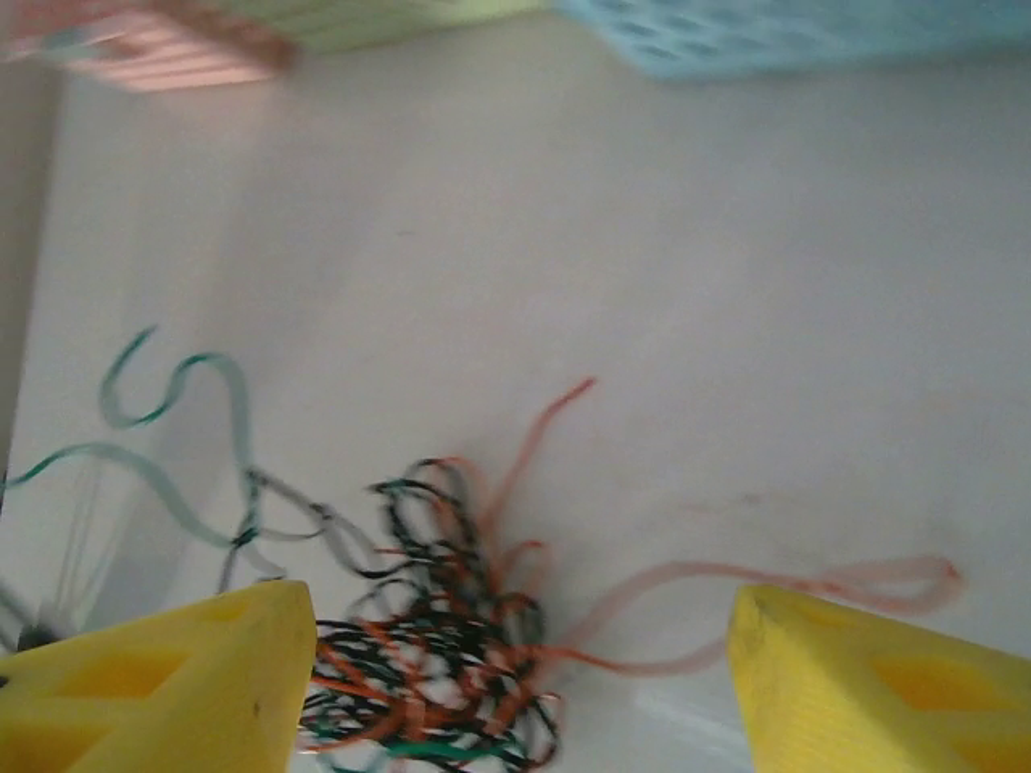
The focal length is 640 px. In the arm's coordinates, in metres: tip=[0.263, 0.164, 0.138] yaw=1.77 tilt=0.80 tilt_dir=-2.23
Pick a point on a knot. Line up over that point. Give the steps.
Knot: pixel (435, 643)
Spot straight below the gripper: (749, 529)
Error right in the picture ~ -0.113 m
Error up in the picture ~ -0.050 m
Picture right, in the arm's axes = (cos(yaw), sin(yaw)) = (cos(1.77), sin(1.77)) = (-0.198, 0.980)
Picture up, in the arm's axes = (-sin(yaw), cos(yaw)) = (-0.980, -0.198)
Move = error right * picture right + error up * picture up = -0.113 * (-0.198, 0.980) + (-0.050) * (-0.980, -0.198) = (0.071, -0.101) m
Target = tip + move = (0.263, 0.164) + (0.071, -0.101) = (0.334, 0.063) m
Distance to move = sqrt(0.071**2 + (-0.101)**2) = 0.123 m
Already lined up (within 0.02 m)? 0.123 >= 0.02, so no
